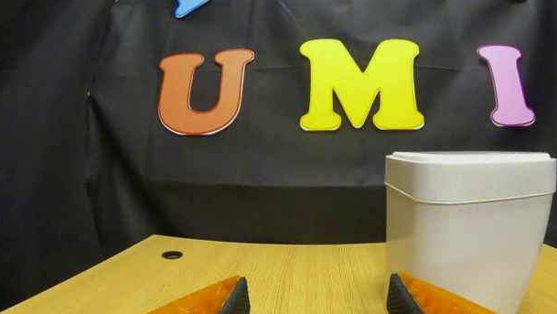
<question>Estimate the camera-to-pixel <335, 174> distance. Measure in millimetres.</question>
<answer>740</answer>
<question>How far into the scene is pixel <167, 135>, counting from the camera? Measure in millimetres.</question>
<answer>821</answer>
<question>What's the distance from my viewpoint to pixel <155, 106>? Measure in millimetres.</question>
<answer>837</answer>
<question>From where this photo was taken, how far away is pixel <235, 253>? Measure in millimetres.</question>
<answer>685</answer>
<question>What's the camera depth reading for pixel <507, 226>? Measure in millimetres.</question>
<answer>231</answer>
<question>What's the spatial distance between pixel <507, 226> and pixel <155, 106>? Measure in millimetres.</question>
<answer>906</answer>
